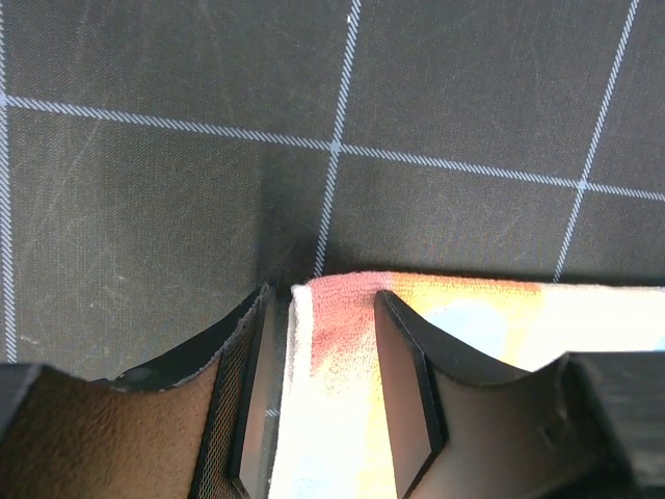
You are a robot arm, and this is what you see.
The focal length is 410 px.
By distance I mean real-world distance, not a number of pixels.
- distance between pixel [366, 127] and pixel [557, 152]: 79 mm
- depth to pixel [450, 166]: 154 mm
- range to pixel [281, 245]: 150 mm
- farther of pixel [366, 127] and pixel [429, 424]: pixel [366, 127]
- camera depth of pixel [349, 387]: 160 mm
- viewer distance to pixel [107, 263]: 140 mm
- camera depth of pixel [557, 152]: 160 mm
